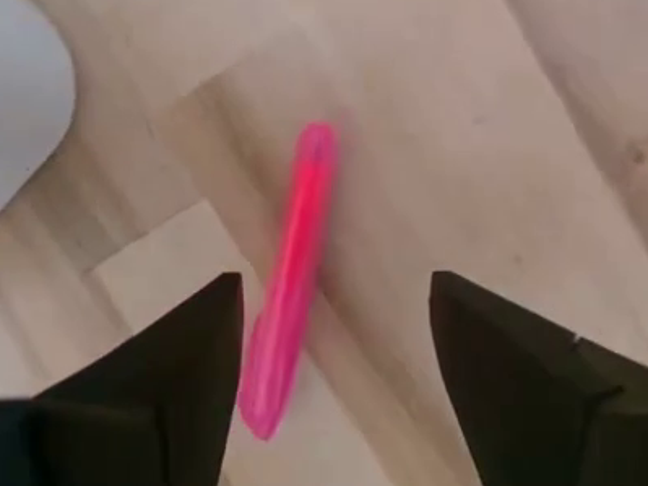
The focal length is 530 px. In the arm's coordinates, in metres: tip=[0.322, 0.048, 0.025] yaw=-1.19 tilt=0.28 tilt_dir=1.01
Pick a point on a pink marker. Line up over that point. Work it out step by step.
Pink marker: pixel (276, 340)
Spot straight below the gripper: (352, 260)
Error right in the picture ≈ -0.020 m
Error up in the picture ≈ -0.021 m
Picture right, in the arm's axes = (cos(yaw), sin(yaw)) = (cos(-1.19), sin(-1.19)) = (0.372, -0.928)
Picture up, in the arm's axes = (-sin(yaw), cos(yaw)) = (0.928, 0.372)
Move = error right × picture right + error up × picture up = -0.020 × (0.372, -0.928) + (-0.021) × (0.928, 0.372) = (-0.027, 0.011) m
New position = tip + move = (0.322, 0.048) + (-0.027, 0.011) = (0.295, 0.059) m
Length of the move = √((-0.027)² + 0.011²) = 0.029 m
Lined up to begin with (within 0.02 m)? 0.029 ≥ 0.02, so no
